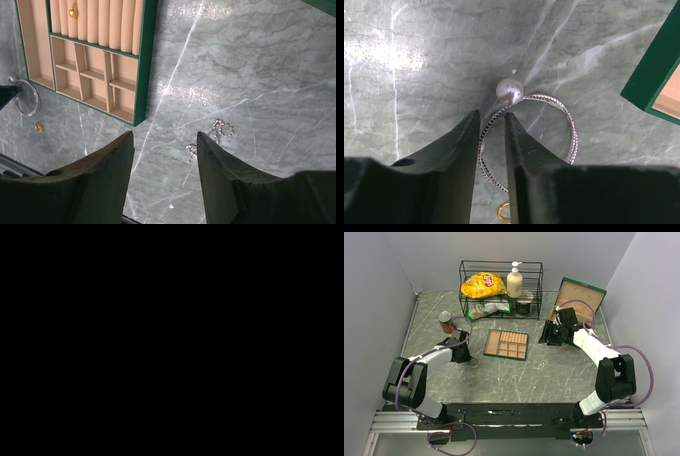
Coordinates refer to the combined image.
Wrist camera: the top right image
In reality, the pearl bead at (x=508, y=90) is 1.6 cm wide.
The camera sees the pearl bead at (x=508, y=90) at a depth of 14.4 cm.
